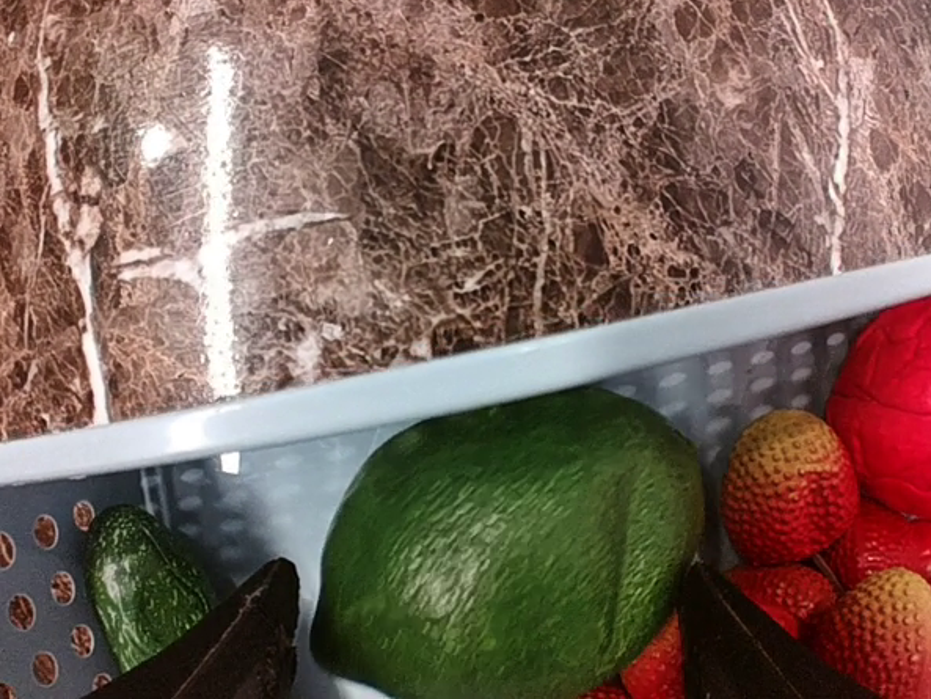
Q: Quick one: lateral offset from the jaws to the green cucumber at (148, 588)? Give it in centimetres. No need to be exact.
A: The left/right displacement of the green cucumber at (148, 588) relative to the tool tip is 8 cm to the left.
Q: How far back from the lens is the green cucumber at (148, 588)? Give it in centimetres. No need to be exact.
A: The green cucumber at (148, 588) has a depth from the camera of 10 cm.
